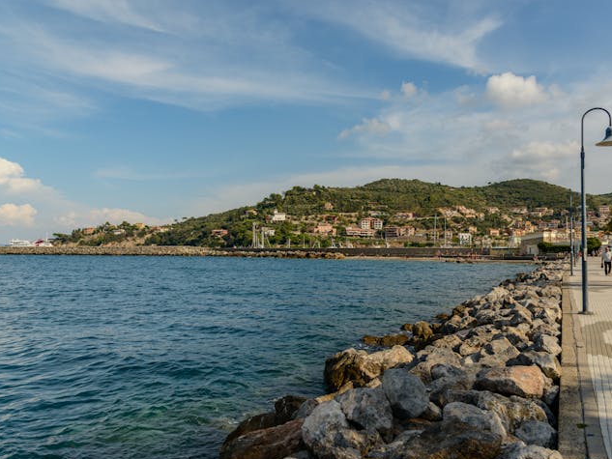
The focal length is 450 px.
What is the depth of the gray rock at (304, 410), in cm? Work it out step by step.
Edges: (315, 398), (296, 419)
Physical span: about 40.4 cm
Span in pixels = sqrt((315 - 296)^2 + (419 - 398)^2) = 28 px
Distance from the camera = focal length * physical span / span in pixels = 450 * 40.4 / 28 = 649.3 cm
